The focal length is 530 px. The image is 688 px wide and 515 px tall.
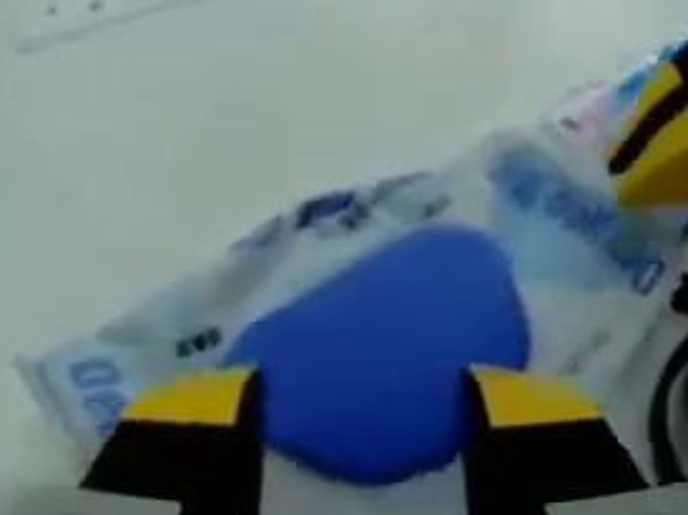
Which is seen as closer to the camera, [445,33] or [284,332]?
[284,332]

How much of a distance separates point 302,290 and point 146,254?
65 millimetres

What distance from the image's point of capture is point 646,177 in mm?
157

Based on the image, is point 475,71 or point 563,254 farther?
point 475,71

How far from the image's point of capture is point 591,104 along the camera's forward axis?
0.27 metres

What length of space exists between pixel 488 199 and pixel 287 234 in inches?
3.24

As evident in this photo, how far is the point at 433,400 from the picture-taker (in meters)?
0.16

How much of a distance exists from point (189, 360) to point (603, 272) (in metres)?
0.15

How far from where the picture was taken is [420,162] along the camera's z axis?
23.6cm

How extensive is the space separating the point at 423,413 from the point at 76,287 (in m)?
0.13

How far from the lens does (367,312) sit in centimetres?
18.0

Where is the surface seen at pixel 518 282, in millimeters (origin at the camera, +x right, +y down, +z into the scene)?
(65, 11, 192)

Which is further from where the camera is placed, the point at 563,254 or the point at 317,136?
the point at 317,136

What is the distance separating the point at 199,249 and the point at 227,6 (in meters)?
0.19

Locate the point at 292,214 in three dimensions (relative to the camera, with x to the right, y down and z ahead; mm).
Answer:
(-20, -16, 205)

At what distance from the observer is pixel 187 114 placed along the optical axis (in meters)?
0.25

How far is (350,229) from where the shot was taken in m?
0.20

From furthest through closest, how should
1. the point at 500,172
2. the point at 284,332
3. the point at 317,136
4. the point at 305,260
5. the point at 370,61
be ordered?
the point at 370,61, the point at 317,136, the point at 500,172, the point at 305,260, the point at 284,332

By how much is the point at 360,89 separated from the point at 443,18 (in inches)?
3.85

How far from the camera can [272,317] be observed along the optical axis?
0.18m

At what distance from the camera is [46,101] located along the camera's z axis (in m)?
0.25

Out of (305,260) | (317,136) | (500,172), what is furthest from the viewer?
(317,136)

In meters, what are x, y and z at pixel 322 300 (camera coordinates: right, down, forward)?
(-0.007, 0.015, 0.182)
